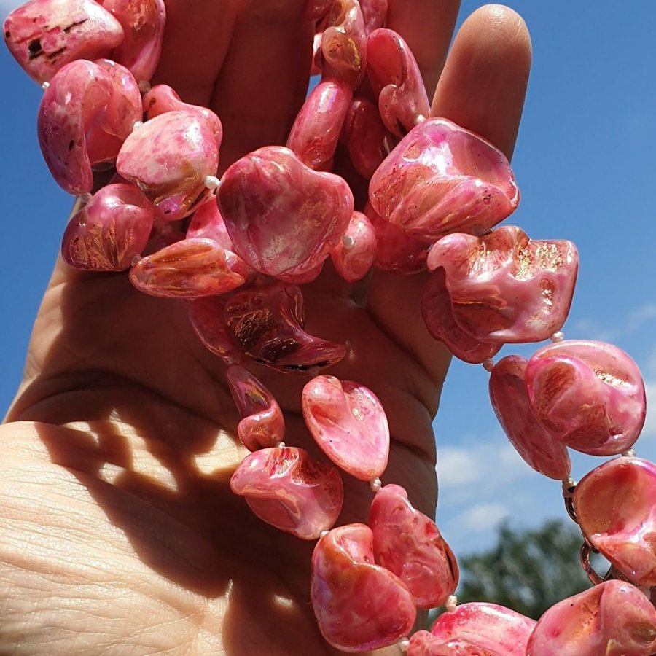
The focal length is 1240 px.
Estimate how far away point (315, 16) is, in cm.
25.8
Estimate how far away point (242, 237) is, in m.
0.21
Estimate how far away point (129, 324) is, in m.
0.26
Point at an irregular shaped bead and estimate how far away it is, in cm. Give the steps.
Position in the image: (443, 182)
Edges: (370, 182), (516, 185)
Size in the image = sqrt((516 - 370)^2 + (185 - 182)^2) = 146 px
Physical size ≈ 2.7 cm
Depth = focal length * physical size / size in the image = 1240 * 2.7 / 146 = 22.9 cm
